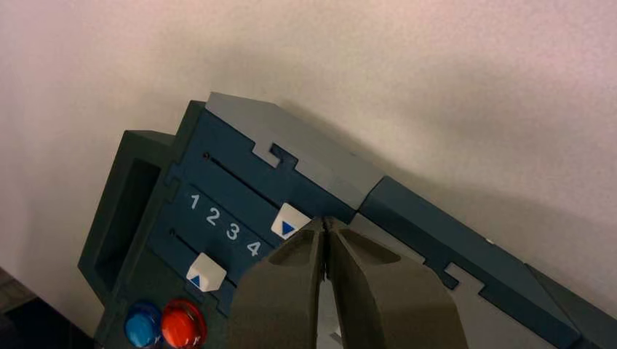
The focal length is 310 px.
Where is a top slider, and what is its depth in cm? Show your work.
Location: (289, 222)
Edge pixels: (280, 237), (298, 210)
Apparent size = √((298 − 280)² + (237 − 210)²) = 32 px
Real size ≈ 1.5 cm
Distance = focal length × real size / apparent size = 310 × 1.5 / 32 = 14.5 cm
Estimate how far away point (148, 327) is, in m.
0.198
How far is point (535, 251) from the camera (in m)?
0.195
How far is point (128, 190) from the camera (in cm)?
20.3
